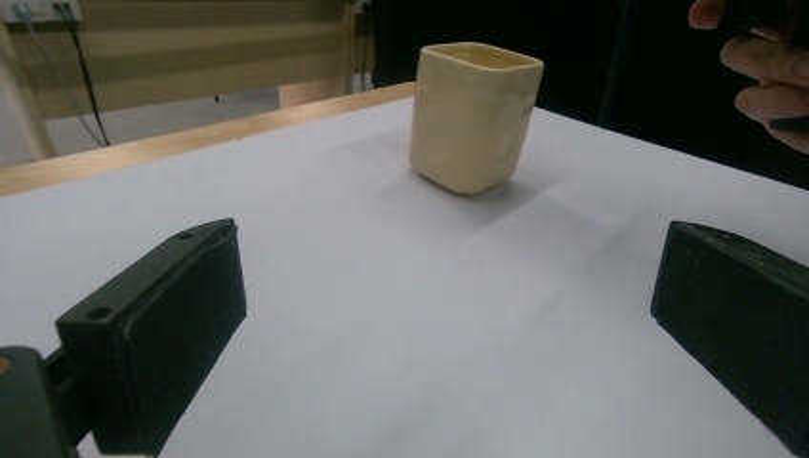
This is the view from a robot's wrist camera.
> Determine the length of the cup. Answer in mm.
My estimate is 138 millimetres.
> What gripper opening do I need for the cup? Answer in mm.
Best guess: 99 millimetres.
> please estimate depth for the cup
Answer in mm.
The cup sits about 306 millimetres away.
